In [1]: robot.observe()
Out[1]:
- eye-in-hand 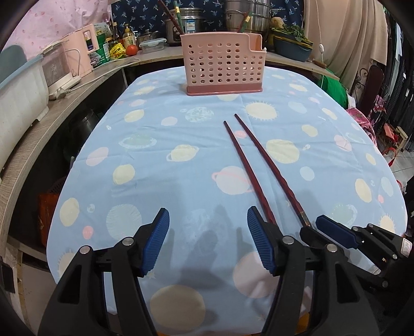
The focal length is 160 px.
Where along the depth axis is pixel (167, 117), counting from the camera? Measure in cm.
about 28.2 centimetres
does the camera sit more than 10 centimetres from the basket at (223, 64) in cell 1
yes
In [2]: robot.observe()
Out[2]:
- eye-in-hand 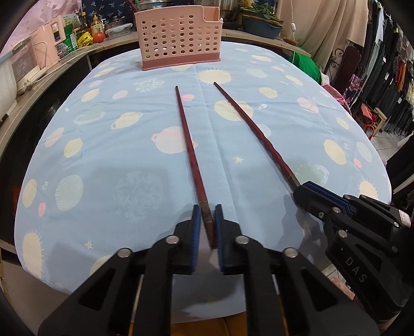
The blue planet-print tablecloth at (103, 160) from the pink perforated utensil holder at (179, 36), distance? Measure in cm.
about 28.5 centimetres
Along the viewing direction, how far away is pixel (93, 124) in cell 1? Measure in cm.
about 48.2 centimetres
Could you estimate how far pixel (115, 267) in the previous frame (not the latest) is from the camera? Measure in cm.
about 5.3 centimetres
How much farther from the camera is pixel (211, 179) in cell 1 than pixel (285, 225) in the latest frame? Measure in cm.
6.9 centimetres
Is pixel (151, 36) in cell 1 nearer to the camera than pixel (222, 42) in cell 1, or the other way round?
pixel (222, 42) in cell 1
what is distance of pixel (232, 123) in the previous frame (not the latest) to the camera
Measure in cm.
about 26.1 centimetres
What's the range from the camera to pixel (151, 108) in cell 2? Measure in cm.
about 20.4 centimetres
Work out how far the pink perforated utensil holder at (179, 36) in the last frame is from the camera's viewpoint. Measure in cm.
about 24.2 centimetres
